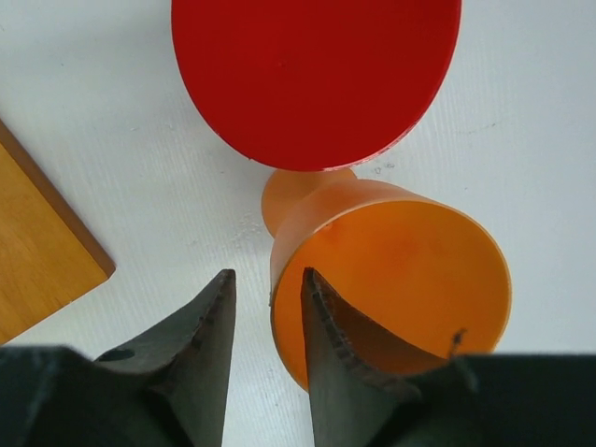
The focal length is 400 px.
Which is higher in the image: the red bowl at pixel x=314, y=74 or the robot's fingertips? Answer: the red bowl at pixel x=314, y=74
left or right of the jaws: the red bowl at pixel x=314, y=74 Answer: right
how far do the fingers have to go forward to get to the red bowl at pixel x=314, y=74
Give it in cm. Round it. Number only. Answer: 3
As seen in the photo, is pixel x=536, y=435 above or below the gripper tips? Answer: below
